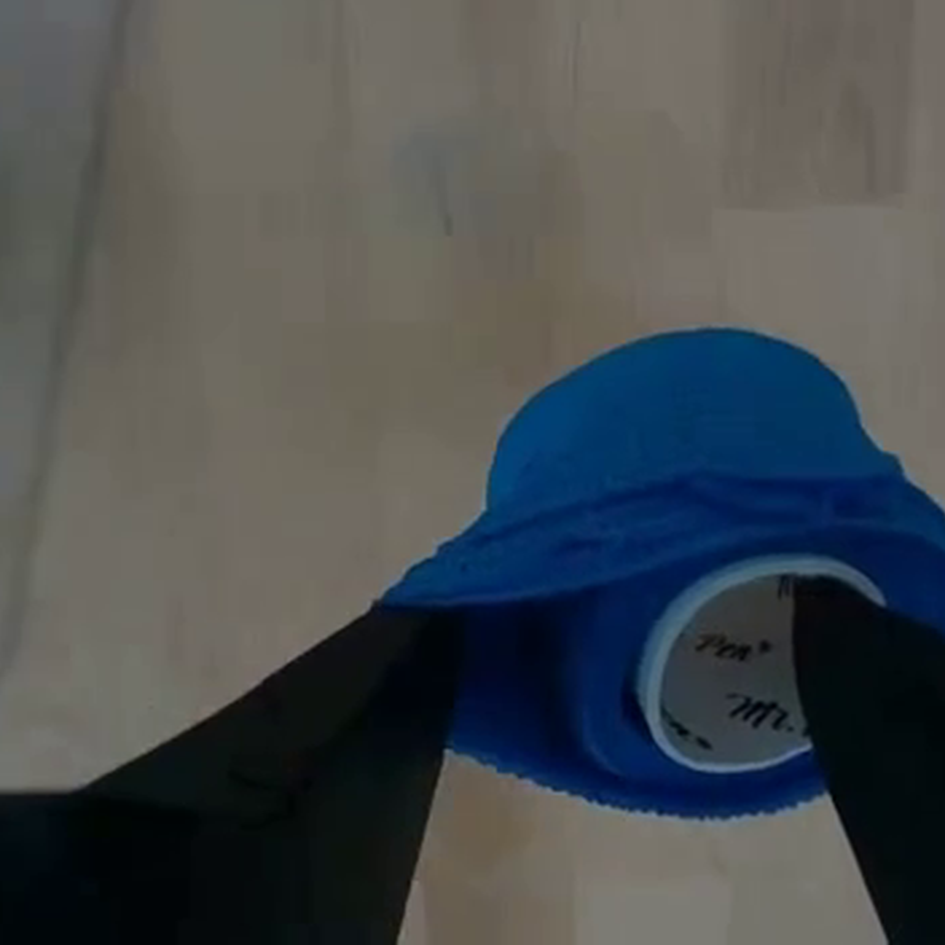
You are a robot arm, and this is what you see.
Lining up with the bandage seen at (x=688, y=583) — what's the left/right and up/down move for the gripper?
right 0.5 cm; up 1.2 cm
